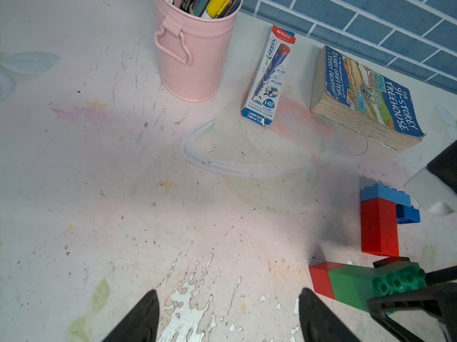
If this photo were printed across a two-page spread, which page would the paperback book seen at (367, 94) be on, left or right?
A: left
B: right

B

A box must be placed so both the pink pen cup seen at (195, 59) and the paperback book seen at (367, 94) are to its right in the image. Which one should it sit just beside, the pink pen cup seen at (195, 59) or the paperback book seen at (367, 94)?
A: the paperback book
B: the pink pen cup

B

